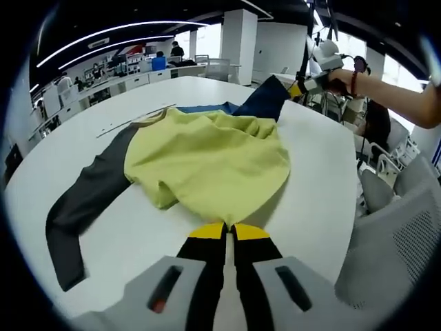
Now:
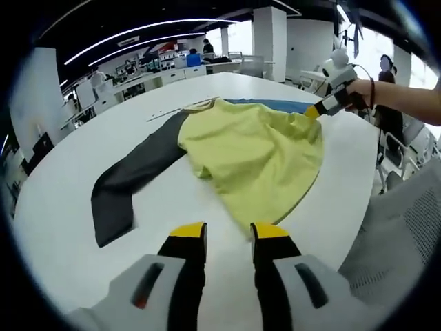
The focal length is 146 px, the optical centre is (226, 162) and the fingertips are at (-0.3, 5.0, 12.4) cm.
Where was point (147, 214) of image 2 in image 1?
[98, 258]
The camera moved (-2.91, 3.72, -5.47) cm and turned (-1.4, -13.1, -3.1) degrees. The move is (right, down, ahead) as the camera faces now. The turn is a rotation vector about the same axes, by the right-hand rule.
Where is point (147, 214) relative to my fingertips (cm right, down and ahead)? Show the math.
Same point in image 1: (98, 258)
Lens distortion: too large to triangulate
Estimated depth: about 17.5 cm
Right of the camera: about -11.3 cm
Down from the camera: about 7.4 cm
Offset = (right, down, depth) - fingertips = (-11.3, 7.4, 17.5) - (-0.3, 5.0, 12.4) = (-11.0, 2.4, 5.1) cm
Between the fingers? no
